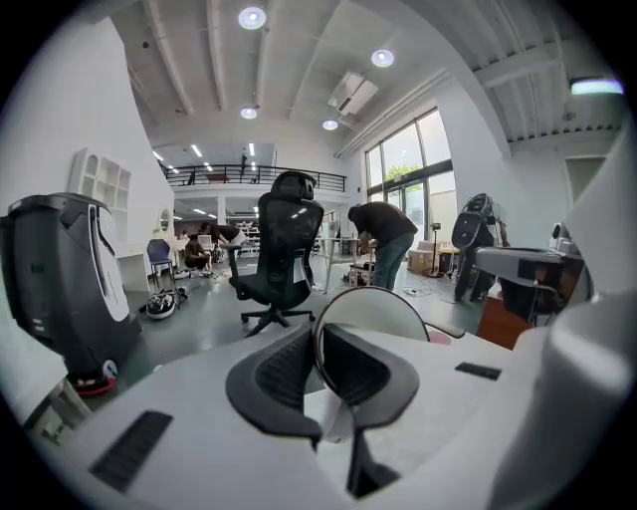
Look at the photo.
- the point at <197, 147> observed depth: 4.0 m
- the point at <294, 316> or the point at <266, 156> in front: the point at <294, 316>
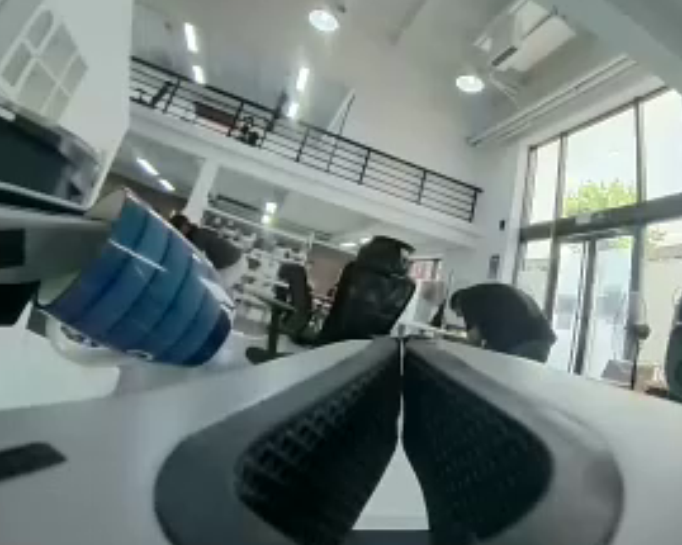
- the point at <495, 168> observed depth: 7.1 m
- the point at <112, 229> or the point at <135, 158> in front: the point at <112, 229>
